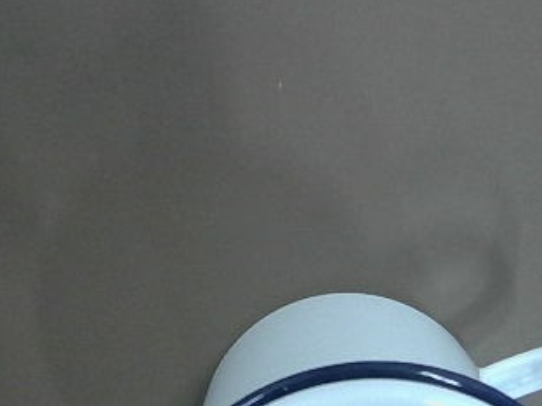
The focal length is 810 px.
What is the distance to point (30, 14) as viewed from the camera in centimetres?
26.6

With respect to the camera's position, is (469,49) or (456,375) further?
(469,49)

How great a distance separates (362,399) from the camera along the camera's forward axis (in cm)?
17.1

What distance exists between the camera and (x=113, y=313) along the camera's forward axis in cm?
27.6

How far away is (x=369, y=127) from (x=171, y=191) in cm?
7.0

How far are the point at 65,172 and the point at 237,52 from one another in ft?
0.230

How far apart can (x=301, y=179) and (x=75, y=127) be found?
0.077 m

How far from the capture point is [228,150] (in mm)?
269

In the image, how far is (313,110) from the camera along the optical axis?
0.267m

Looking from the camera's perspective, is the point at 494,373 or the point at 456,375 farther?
the point at 494,373

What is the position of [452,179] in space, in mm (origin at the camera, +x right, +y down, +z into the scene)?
(61, -8, 269)

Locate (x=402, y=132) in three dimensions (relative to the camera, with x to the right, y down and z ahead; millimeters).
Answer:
(44, -23, 268)

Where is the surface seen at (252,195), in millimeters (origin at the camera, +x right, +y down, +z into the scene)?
(-6, -3, 271)

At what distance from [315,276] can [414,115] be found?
2.50 inches

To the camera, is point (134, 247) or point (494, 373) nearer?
point (494, 373)

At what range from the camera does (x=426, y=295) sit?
27.4 centimetres

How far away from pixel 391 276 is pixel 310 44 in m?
0.083

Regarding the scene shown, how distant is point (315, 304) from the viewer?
26.5 centimetres

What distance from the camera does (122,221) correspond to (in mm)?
273

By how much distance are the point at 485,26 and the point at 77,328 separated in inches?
6.70

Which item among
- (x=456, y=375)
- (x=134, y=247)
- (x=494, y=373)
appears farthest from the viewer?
(x=134, y=247)

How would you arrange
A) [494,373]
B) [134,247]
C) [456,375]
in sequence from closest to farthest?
[456,375]
[494,373]
[134,247]

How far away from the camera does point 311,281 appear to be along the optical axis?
0.899ft
